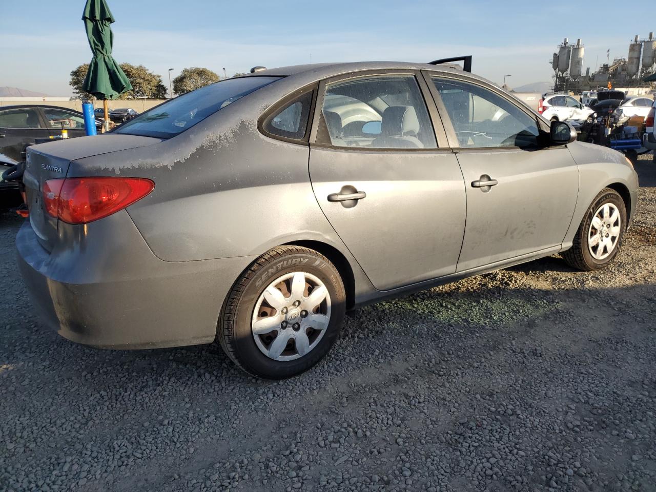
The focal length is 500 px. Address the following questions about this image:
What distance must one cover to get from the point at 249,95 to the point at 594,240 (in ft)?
10.3

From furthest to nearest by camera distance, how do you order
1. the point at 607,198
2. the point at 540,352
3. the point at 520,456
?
the point at 607,198 > the point at 540,352 > the point at 520,456

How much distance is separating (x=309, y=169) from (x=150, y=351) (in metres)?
1.54

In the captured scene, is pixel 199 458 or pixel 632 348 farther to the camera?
pixel 632 348

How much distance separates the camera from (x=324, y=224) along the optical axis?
2.61 metres

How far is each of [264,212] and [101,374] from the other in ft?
4.53

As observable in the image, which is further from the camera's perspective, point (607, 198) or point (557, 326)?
point (607, 198)

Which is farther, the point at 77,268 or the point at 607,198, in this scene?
the point at 607,198

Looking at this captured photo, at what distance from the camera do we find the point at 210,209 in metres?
2.30

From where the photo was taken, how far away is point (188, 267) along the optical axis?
230cm

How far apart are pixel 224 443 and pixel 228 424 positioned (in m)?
0.14

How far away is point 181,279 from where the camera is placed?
2301 mm

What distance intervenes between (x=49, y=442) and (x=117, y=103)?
178ft

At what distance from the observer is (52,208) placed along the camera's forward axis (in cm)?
231

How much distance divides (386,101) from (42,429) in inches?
100

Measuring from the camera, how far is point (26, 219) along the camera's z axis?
2879mm

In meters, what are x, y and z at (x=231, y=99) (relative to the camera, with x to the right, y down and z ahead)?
(-0.53, -0.80, 2.72)

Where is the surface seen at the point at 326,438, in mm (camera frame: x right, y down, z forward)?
(-6, 878, 2281)

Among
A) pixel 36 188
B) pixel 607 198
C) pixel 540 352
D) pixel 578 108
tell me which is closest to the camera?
pixel 36 188

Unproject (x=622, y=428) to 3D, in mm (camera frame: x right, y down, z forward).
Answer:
(1359, 841, 2309)

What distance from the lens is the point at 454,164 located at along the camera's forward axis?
3139 mm

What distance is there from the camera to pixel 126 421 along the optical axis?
2424mm

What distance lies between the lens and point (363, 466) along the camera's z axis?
2096 millimetres
